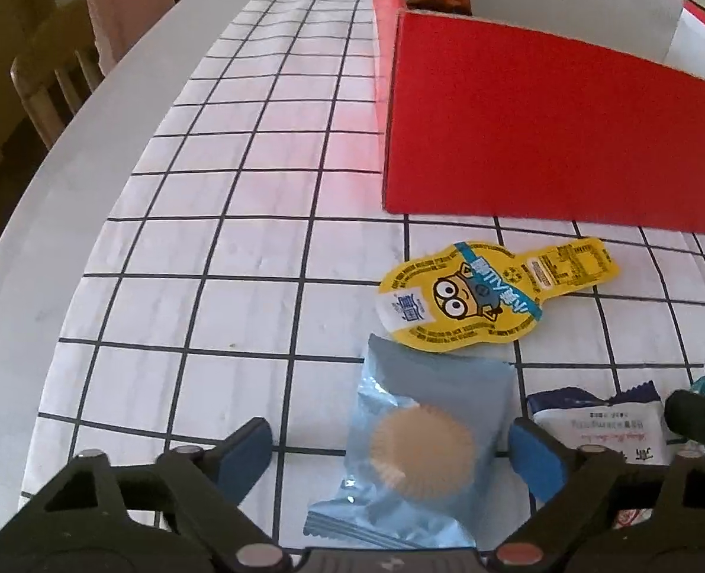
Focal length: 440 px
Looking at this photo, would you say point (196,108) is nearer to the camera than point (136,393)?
no
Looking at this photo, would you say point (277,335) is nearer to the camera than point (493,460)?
no
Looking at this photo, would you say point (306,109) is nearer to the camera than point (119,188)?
no
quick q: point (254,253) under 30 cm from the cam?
yes
